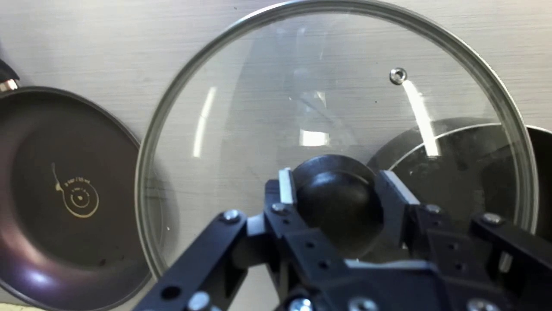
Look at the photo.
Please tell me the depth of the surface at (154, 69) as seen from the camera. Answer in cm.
approx. 42.7 centimeters
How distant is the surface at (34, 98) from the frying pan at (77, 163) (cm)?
approx. 10.3 centimeters
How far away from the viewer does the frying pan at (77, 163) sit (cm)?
approx. 45.8 centimeters
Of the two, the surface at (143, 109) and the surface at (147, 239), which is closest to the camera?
the surface at (147, 239)
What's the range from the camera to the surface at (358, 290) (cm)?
approx. 7.6 centimeters
